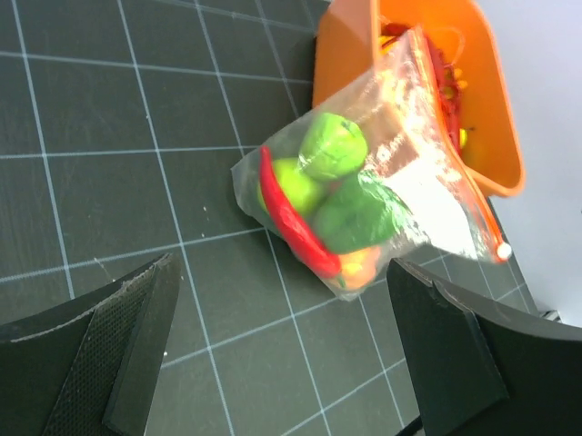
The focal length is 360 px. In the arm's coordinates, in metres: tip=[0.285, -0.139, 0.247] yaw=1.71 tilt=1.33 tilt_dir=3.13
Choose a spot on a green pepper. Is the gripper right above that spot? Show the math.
Green pepper: at (362, 213)
Where the gripper would land: (157, 326)
Gap right in the picture: about 0.144 m
Gap up in the picture: about 0.097 m
Picture right, in the arm's axes = (cos(yaw), sin(yaw)) = (cos(1.71), sin(1.71)) = (-0.139, 0.990)
Picture up, in the arm's axes = (-sin(yaw), cos(yaw)) = (-0.990, -0.139)
Move = gap right * picture right + gap up * picture up = 0.144 * (-0.139, 0.990) + 0.097 * (-0.990, -0.139) = (-0.116, 0.129) m
New position = tip + move = (0.285, -0.139) + (-0.116, 0.129) = (0.169, -0.010) m
Length of the move = sqrt((-0.116)^2 + 0.129^2) = 0.173 m
Lined up (within 0.02 m)? 0.173 >= 0.02, so no
